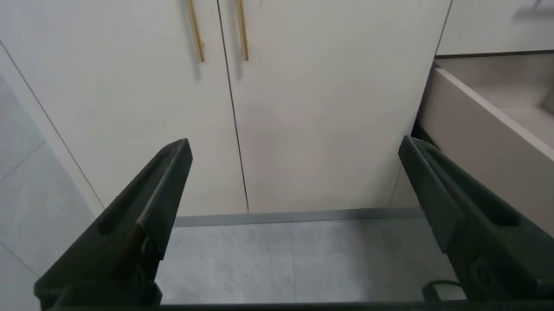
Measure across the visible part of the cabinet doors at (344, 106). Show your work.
True size ~ 40.4 cm
Endpoints: (235, 106), (417, 106)
Apparent size = 417 - 235 = 182 px
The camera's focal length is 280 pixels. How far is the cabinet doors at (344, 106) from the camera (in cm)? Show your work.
Depth = focal length * true size / apparent size = 280 * 40.4 / 182 = 62.2 cm
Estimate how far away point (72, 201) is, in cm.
73.1
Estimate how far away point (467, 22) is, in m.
0.521
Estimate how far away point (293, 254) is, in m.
0.845
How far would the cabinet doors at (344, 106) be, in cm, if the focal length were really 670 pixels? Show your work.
Depth = focal length * true size / apparent size = 670 * 40.4 / 182 = 148.7 cm
